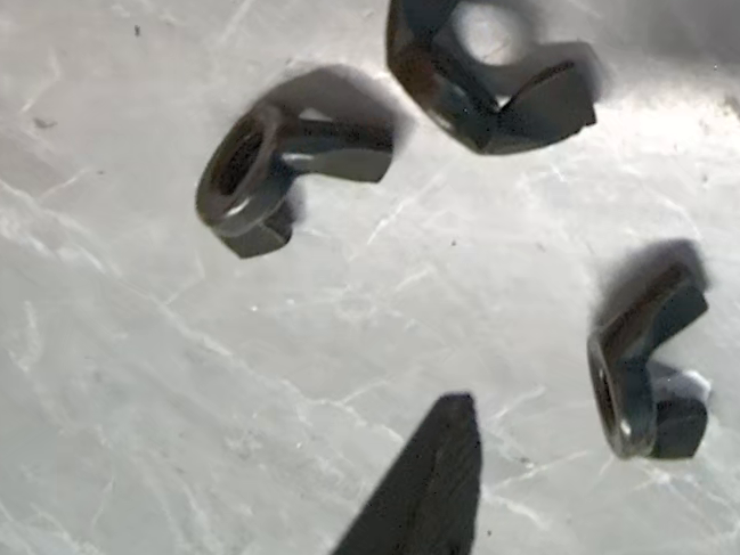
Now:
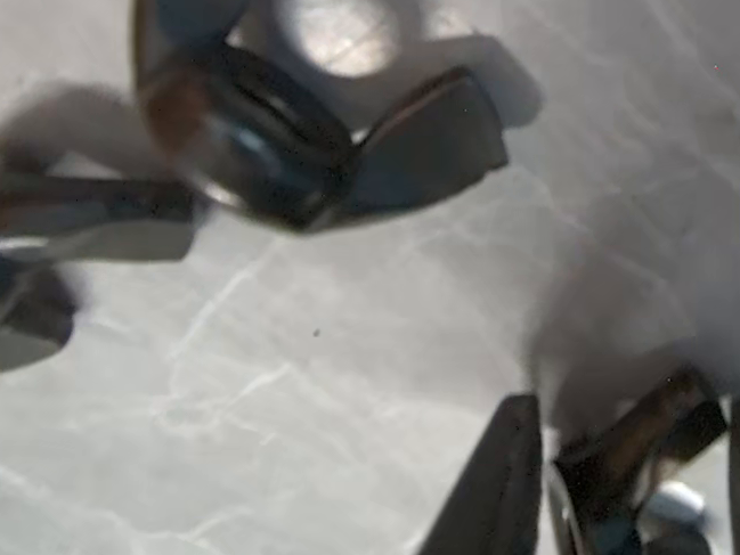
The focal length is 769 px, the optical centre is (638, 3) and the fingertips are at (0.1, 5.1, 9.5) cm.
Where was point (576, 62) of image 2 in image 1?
[639, 61]
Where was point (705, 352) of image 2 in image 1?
[716, 268]
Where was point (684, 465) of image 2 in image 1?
[674, 335]
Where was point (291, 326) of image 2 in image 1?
[437, 238]
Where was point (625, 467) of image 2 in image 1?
[634, 332]
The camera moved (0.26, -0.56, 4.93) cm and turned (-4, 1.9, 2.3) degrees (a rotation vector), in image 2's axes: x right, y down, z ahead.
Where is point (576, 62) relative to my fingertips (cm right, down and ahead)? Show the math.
In image 1: (639, 61)
Lens distortion: small
With the camera's turn undone = (639, 61) rotated by (4, -1.9, -2.3) degrees = (615, 8)
Disparity in y = 8 - 62 = -54 px
Pixels from centre = 8 - 3 = 5 px
Depth = (focal length × move down - pixels from centre × move ahead) / disparity = (769 × (-0.56) - 5 × 4.93) / (-54) = (-430.64 - 24.65) / (-54) = -455.29 / (-54) = 8.4 cm
Right of the camera = (x - centre x) × depth / focal length = (576 - 638) × 8.4 / 769 = -0.7 cm
Down from the camera = (y - centre y) × depth / focal length = (62 - 3) × 8.4 / 769 = 0.6 cm
From the fingertips = (right, down, depth) - fingertips = (-0.7, 0.6, 8.4) - (0.1, 5.1, 9.5) = (-0.8, -4.5, -1.1) cm
Between the fingers? no
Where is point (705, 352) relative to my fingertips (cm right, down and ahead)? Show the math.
In image 1: (716, 268)
Lens distortion: small
With the camera's turn undone = (716, 268) rotated by (4, -1.9, -2.3) degrees = (698, 206)
Disparity in y = 206 - 352 = -146 px
Pixels from centre = 206 - 3 = 203 px
Depth = (focal length × move down - pixels from centre × move ahead) / disparity = (769 × (-0.56) - 203 × 4.93) / (-146) = (-430.64 - 1000.79) / (-146) = -1431.43 / (-146) = 9.8 cm
Right of the camera ≈ 0.9 cm
Down from the camera ≈ 4.2 cm
From the fingertips = (right, down, depth) - fingertips = (0.9, 4.2, 9.8) - (0.1, 5.1, 9.5) = (0.8, -0.9, 0.3) cm
Between the fingers? maybe
